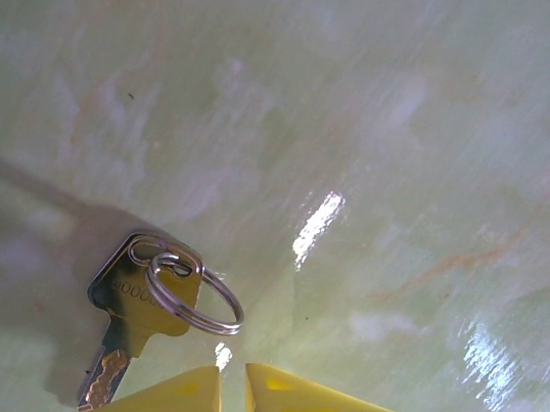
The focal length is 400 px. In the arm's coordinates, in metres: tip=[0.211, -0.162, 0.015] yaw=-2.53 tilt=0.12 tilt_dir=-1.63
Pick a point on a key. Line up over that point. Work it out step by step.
Key: at (146, 299)
Where the gripper would land: (230, 363)
Offset right in the picture: about -0.019 m
Offset up in the picture: about 0.020 m
Picture right, in the arm's axes = (cos(yaw), sin(yaw)) = (cos(-2.53), sin(-2.53)) = (-0.819, -0.574)
Picture up, in the arm's axes = (-sin(yaw), cos(yaw)) = (0.574, -0.819)
Move = offset right * picture right + offset up * picture up = -0.019 * (-0.819, -0.574) + 0.020 * (0.574, -0.819) = (0.027, -0.005) m
Target = tip + move = (0.211, -0.162) + (0.027, -0.005) = (0.238, -0.167) m
Length of the move = sqrt(0.027^2 + (-0.005)^2) = 0.027 m
Lined up already (within 0.02 m)? 0.027 >= 0.02, so no
